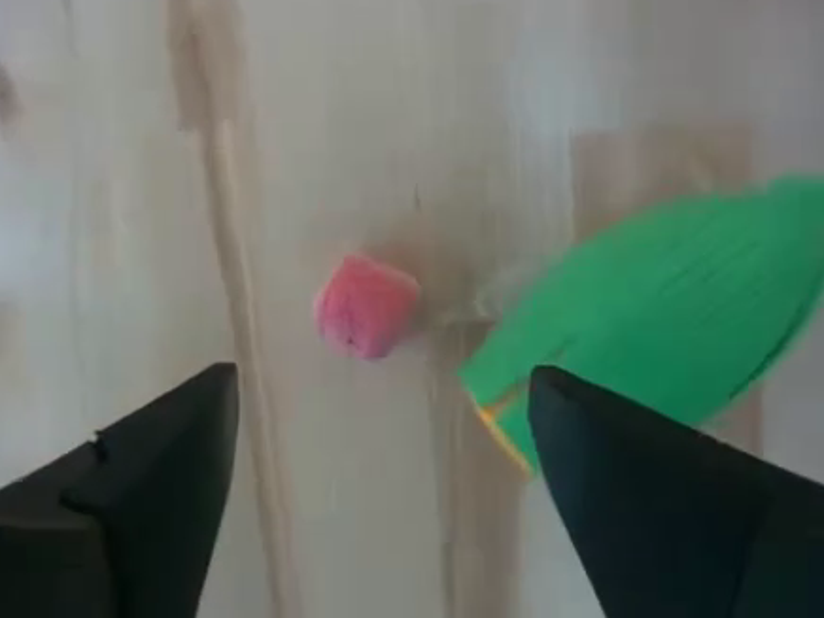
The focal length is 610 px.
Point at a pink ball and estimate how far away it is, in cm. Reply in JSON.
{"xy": [365, 305], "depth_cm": 18.3}
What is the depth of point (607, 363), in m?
0.15
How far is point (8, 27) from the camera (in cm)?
22.7
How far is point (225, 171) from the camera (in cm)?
21.7
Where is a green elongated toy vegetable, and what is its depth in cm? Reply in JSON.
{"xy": [668, 312], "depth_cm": 15.1}
